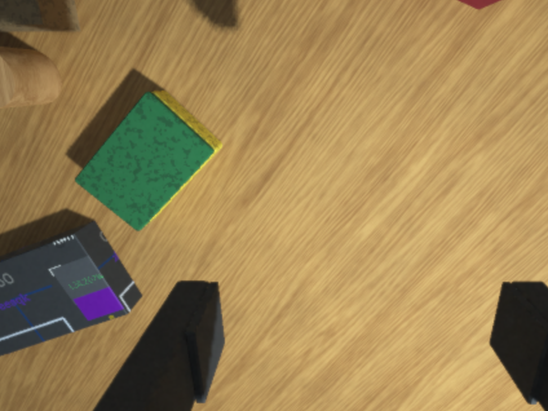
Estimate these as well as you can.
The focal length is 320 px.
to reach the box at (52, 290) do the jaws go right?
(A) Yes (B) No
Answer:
(B) No
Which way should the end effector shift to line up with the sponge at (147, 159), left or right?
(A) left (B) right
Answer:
(A) left
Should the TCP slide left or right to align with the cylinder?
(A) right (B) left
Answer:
(B) left
